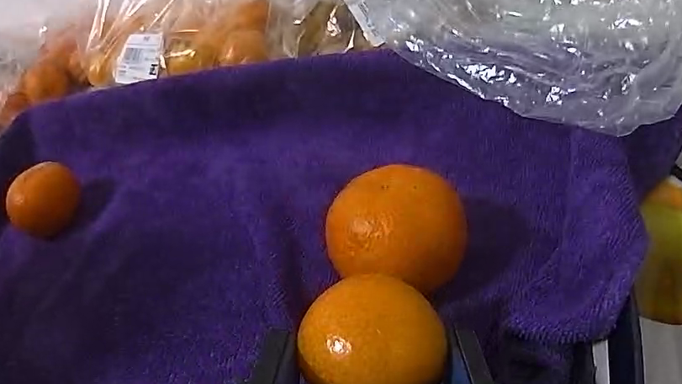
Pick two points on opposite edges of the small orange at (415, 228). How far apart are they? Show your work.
Real span ~ 4.2 cm
Endpoints: (328, 211), (467, 239)
Span in the image = sqrt((467 - 328)**2 + (239 - 211)**2) = 142 px
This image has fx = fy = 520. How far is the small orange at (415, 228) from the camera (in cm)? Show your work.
Distance = focal length * real span / span in the image = 520 * 4.2 / 142 = 15.4 cm
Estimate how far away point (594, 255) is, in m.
0.128
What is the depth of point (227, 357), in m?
0.162
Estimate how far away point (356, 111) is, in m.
0.223
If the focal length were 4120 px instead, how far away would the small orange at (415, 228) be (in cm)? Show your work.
Distance = focal length * real span / span in the image = 4120 * 4.2 / 142 = 121.9 cm
